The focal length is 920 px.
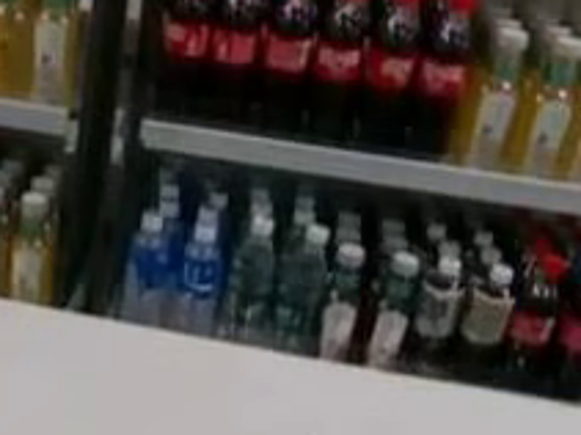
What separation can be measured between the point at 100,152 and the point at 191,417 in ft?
2.504

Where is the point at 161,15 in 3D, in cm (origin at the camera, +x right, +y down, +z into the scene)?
(-18.7, -28.7, 130.7)

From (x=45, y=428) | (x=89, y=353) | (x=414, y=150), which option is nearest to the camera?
(x=45, y=428)

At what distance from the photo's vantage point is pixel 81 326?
611 mm

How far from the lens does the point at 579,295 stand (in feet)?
4.680

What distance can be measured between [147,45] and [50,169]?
1.007 ft

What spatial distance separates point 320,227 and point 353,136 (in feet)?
0.493

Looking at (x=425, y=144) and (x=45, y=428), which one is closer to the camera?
(x=45, y=428)

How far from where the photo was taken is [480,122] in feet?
4.422

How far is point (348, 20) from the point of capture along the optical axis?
1.313m

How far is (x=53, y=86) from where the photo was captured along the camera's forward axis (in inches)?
51.39

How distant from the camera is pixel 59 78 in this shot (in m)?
1.302

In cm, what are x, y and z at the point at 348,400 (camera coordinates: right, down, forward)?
(3.5, 11.9, 60.3)

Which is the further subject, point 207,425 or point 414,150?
point 414,150

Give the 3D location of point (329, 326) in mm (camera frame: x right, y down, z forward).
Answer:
(53, 166, 1419)

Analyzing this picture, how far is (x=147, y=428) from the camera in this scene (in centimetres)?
52.5

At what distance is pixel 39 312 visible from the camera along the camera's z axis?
614 millimetres

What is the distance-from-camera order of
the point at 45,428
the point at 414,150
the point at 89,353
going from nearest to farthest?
the point at 45,428, the point at 89,353, the point at 414,150

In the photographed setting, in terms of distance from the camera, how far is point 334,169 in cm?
133.1

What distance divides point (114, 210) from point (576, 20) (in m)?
0.765

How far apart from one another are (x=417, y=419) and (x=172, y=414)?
0.523ft

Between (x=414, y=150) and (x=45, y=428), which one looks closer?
(x=45, y=428)

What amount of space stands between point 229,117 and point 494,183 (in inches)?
14.83
